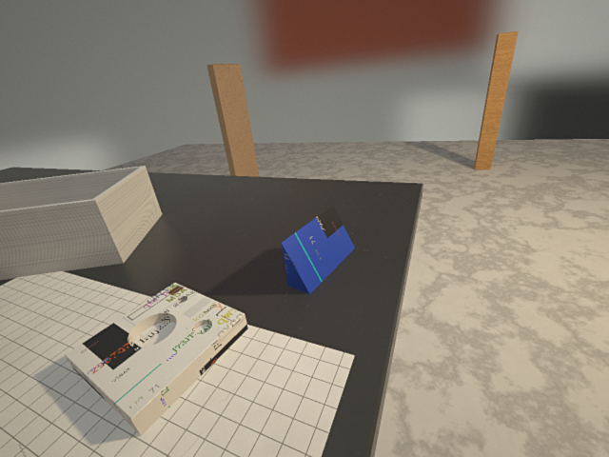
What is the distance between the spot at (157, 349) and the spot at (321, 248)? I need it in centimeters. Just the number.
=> 16
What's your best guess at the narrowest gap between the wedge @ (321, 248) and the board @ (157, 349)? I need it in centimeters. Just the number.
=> 6
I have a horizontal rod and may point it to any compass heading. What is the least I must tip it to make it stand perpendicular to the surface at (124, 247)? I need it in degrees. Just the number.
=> 0
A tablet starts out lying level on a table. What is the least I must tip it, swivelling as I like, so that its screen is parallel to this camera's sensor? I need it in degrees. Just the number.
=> 63
